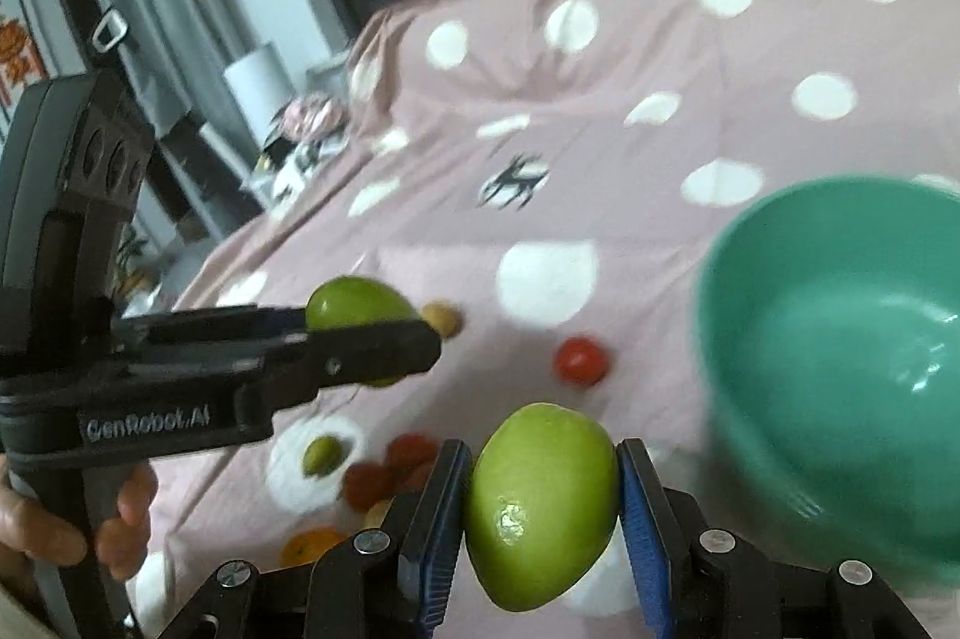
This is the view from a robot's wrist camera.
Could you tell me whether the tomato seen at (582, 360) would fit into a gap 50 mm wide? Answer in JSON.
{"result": true}

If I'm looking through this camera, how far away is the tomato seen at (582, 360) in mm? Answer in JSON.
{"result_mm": 248}

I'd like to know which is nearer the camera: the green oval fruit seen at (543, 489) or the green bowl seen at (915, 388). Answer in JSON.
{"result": "green oval fruit"}

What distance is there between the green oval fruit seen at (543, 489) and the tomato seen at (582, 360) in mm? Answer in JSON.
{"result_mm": 153}

